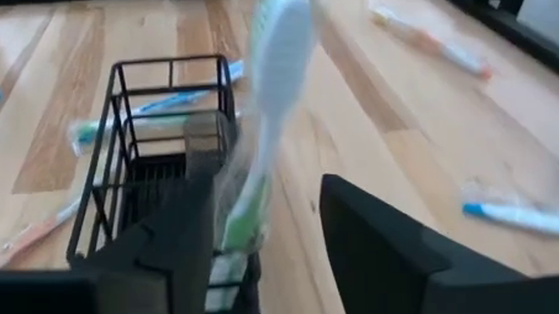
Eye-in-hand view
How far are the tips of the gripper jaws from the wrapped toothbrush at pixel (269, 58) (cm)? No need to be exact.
4cm

